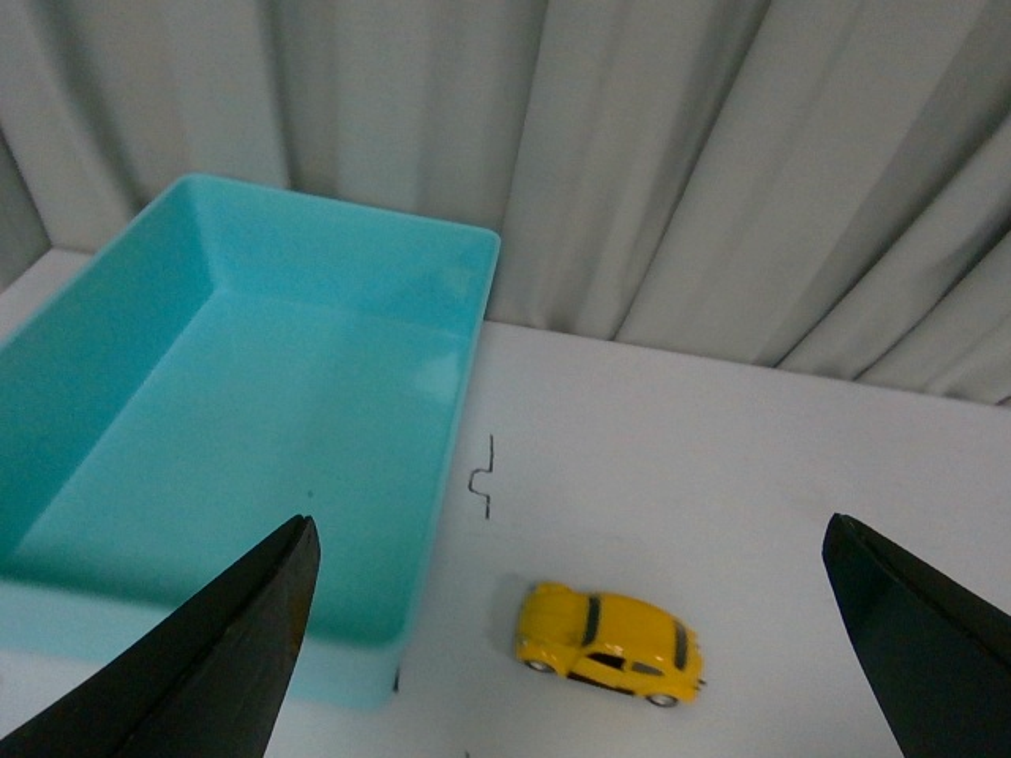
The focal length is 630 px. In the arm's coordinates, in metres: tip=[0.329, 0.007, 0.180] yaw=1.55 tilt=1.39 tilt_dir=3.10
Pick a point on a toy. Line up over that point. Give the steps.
Toy: pixel (616, 643)
Where the gripper would land: below the picture
Offset right in the picture ≈ 0.090 m
Offset up in the picture ≈ 0.100 m
Picture right, in the arm's axes = (cos(yaw), sin(yaw)) = (cos(1.55), sin(1.55)) = (0.021, 1.000)
Picture up, in the arm's axes = (-sin(yaw), cos(yaw)) = (-1.000, 0.021)
Move = offset right × picture right + offset up × picture up = 0.090 × (0.021, 1.000) + 0.100 × (-1.000, 0.021) = (-0.098, 0.092) m
New position = tip + move = (0.329, 0.007) + (-0.098, 0.092) = (0.231, 0.099) m
Length of the move = √((-0.098)² + 0.092²) = 0.134 m
Already lined up (within 0.02 m)? 0.134 ≥ 0.02, so no
